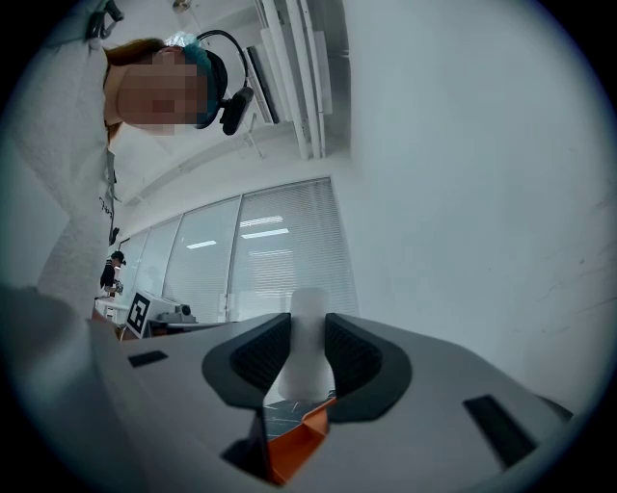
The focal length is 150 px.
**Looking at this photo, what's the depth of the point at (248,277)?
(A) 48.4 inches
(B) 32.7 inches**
(A) 48.4 inches

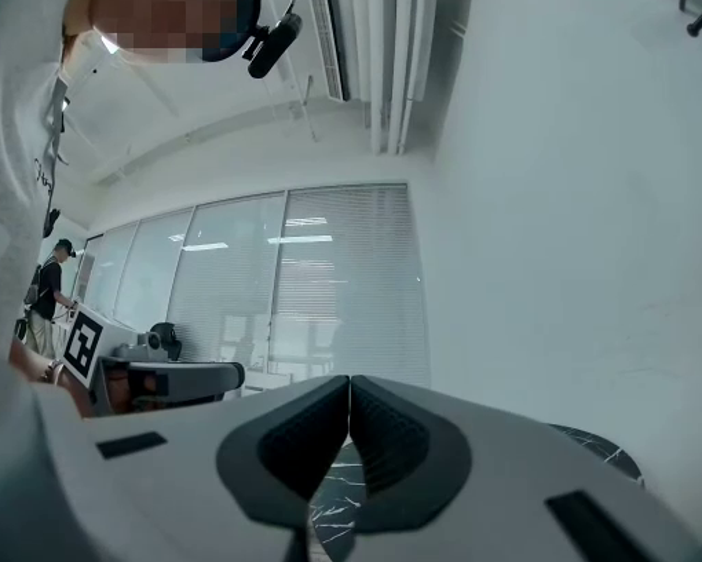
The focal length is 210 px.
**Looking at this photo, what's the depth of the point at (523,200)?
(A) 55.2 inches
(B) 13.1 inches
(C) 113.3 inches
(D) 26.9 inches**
(D) 26.9 inches

